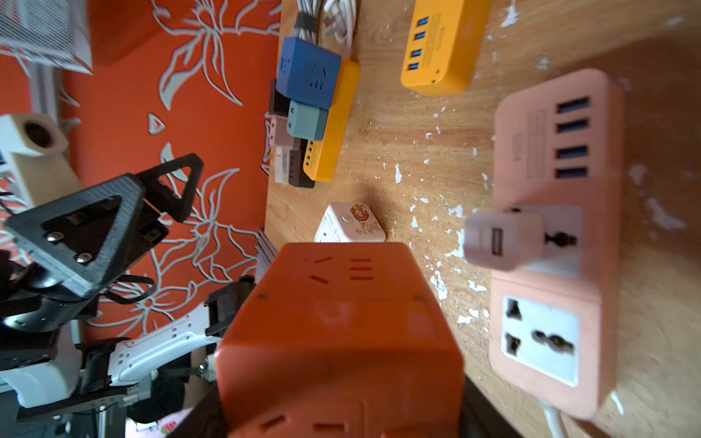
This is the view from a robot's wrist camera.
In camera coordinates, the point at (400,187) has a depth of 0.26 metres.
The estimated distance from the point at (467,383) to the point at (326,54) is 0.31 metres.
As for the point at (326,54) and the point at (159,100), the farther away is the point at (159,100).
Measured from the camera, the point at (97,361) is 0.40 metres away.
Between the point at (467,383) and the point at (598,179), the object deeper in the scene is the point at (598,179).
